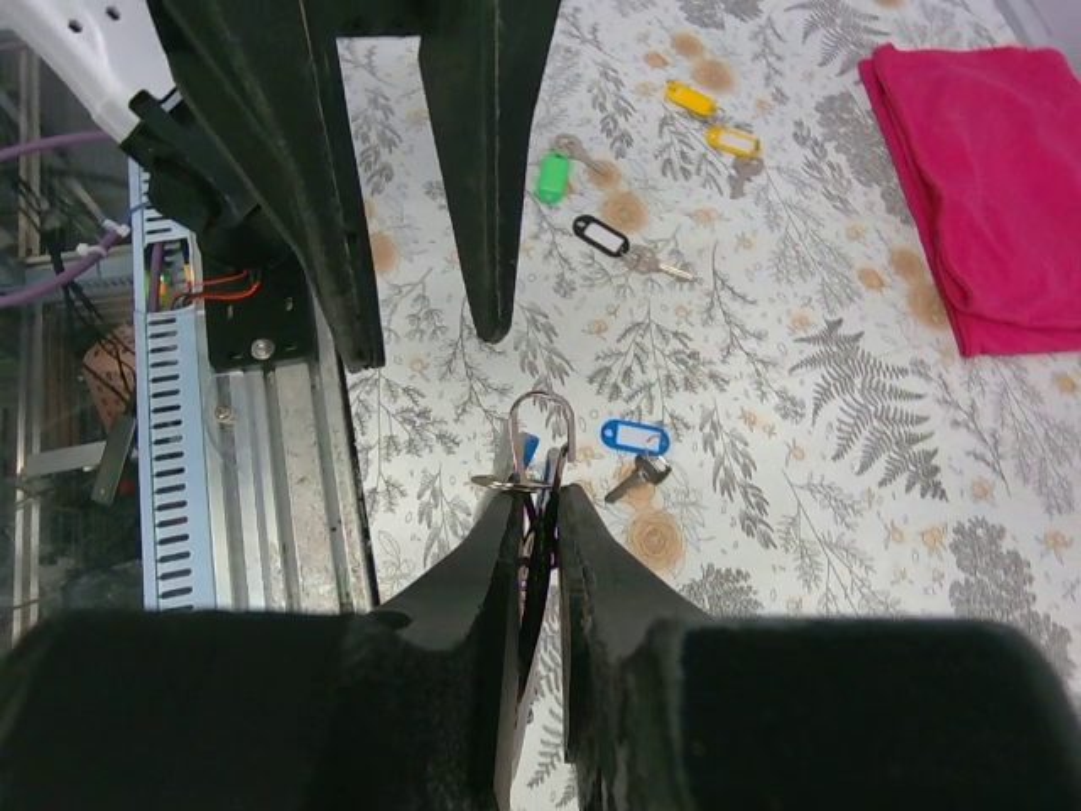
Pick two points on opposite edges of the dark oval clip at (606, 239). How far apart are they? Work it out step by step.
Actual size ≈ 4.8 cm
Edges: (574, 219), (626, 252)
Size in the image = sqrt((626 - 574)^2 + (252 - 219)^2) = 62 px
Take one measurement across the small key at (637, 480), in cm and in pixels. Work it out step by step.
Actual size ≈ 4.7 cm
Edges: (615, 503), (661, 456)
Size in the image = sqrt((661 - 615)^2 + (503 - 456)^2) = 66 px
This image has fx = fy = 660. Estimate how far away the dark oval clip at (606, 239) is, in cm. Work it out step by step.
Depth = focal length * actual size / size in the image = 660 * 4.8 / 62 = 51.1 cm
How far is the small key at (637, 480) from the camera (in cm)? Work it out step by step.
Depth = focal length * actual size / size in the image = 660 * 4.7 / 66 = 47.0 cm
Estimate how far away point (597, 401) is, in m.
0.470
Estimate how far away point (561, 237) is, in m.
0.514
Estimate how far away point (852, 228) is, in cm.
55.2
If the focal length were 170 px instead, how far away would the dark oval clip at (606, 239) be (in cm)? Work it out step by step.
Depth = focal length * actual size / size in the image = 170 * 4.8 / 62 = 13.2 cm
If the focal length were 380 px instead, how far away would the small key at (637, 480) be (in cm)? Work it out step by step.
Depth = focal length * actual size / size in the image = 380 * 4.7 / 66 = 27.1 cm
